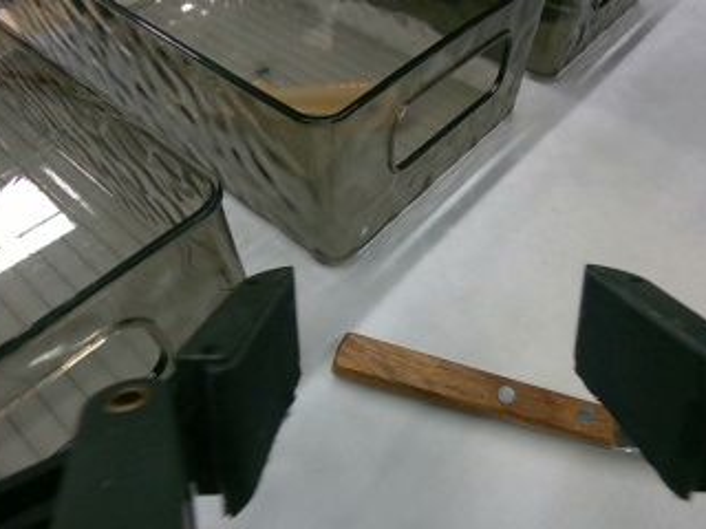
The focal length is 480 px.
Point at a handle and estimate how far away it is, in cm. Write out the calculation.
Position in the image: (373, 362)
Endpoints: (474, 411), (485, 373)
Size in the image = sqrt((485 - 474)^2 + (411 - 373)^2) = 40 px
Real size: about 1.4 cm
Depth = focal length * real size / size in the image = 480 * 1.4 / 40 = 16.8 cm
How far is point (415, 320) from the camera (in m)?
0.192
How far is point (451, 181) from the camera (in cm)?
23.8
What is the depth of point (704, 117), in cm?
28.1
